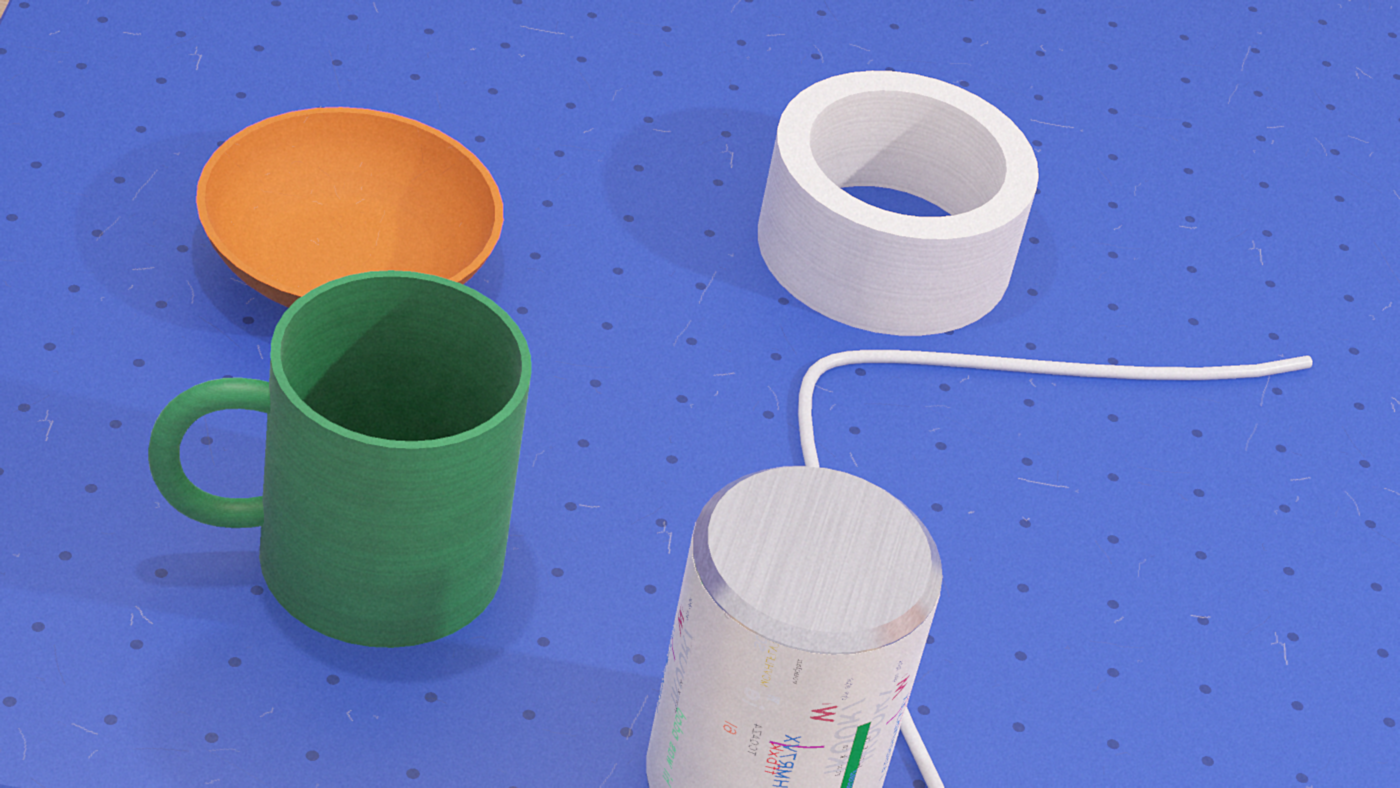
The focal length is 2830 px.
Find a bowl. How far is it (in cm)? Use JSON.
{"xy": [346, 201], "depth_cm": 106.6}
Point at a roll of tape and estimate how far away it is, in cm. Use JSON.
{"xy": [879, 248], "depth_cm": 103.5}
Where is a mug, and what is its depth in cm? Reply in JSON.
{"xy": [360, 498], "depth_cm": 86.8}
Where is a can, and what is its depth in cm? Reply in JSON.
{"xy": [794, 635], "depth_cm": 79.7}
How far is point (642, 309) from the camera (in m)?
1.052
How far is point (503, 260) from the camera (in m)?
1.061
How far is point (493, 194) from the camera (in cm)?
104.2
